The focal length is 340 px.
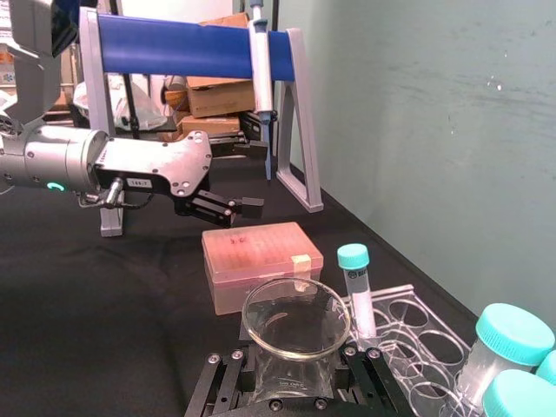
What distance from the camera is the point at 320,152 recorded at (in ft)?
4.63

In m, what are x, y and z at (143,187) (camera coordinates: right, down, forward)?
(-0.116, -0.019, 0.298)

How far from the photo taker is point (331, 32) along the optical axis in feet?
4.02

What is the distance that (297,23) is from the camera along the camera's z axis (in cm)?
146.1

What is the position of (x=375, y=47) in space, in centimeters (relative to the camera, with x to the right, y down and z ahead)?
(29.4, -48.2, 100.9)

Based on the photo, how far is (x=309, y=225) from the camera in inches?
20.83

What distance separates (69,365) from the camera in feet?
0.93

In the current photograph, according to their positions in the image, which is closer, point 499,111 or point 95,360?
point 95,360

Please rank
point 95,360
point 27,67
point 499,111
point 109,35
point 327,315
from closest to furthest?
point 327,315, point 27,67, point 95,360, point 109,35, point 499,111

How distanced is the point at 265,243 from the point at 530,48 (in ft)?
2.07

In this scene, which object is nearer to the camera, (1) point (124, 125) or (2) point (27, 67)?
(2) point (27, 67)

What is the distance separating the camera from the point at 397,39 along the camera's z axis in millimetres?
926

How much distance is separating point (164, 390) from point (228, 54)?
1.315 ft

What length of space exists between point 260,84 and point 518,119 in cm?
52.3

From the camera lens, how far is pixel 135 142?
1.014 feet

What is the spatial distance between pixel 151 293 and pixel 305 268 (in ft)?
0.55

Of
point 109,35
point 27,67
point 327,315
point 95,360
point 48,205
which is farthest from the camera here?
point 48,205

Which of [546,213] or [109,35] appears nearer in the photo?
[109,35]

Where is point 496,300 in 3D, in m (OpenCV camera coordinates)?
(0.482, 0.199, 0.743)

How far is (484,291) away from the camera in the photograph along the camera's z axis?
2.529ft

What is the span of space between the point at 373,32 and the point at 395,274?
85.8 cm

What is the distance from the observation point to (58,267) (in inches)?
15.60

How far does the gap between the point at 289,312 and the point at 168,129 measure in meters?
1.23
